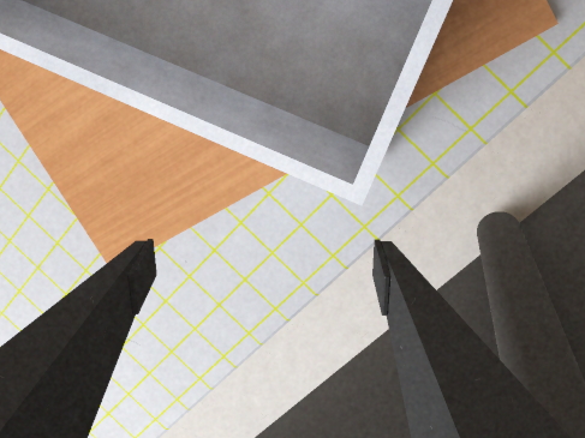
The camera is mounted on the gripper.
Does the gap between the lens and the surface at 573,43 exceed 10 centimetres?
Answer: yep
How far into the scene is the surface at 254,9, counting from the camera (centimeters)?
Answer: ~30.0 centimetres
Tell me how far it is between the bin near 214,22 and the surface at 308,59. Use centimeters.
Answer: ~5.4 centimetres
Which is at less depth: the surface at 495,15 or the surface at 529,231?
Answer: the surface at 495,15
